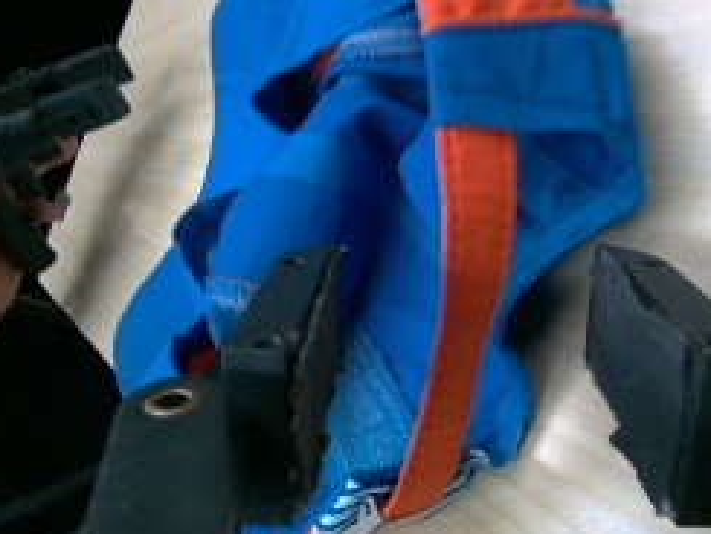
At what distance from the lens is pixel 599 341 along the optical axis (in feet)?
0.315

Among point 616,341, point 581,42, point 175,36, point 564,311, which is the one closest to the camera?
point 616,341

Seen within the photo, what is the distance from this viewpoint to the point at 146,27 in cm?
50.4

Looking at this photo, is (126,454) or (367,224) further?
(367,224)

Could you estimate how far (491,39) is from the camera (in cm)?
11.8

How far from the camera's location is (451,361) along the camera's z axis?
0.419 ft

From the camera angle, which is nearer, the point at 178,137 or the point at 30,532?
the point at 30,532

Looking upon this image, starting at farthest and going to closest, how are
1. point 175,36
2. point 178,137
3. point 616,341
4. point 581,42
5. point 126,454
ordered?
point 175,36, point 178,137, point 581,42, point 616,341, point 126,454

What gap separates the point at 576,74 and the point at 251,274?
0.091 meters

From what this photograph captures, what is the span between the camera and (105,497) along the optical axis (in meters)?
0.056

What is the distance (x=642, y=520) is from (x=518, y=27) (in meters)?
0.099

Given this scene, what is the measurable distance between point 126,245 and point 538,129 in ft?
1.080

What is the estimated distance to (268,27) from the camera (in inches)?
9.42

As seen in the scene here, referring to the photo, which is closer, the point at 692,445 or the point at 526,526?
the point at 692,445

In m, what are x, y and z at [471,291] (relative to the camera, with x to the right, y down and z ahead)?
(0.023, 0.005, 0.122)

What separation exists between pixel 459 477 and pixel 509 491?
0.012 m

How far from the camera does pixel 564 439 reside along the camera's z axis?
0.136m

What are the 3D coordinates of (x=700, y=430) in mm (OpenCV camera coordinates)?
(38, 18, 67)

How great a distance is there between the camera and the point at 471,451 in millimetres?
144

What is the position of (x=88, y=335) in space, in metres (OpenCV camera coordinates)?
(-0.164, 0.042, 0.407)

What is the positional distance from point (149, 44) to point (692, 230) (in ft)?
1.470

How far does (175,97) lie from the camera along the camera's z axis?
40.2cm

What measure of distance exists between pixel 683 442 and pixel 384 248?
0.100 metres
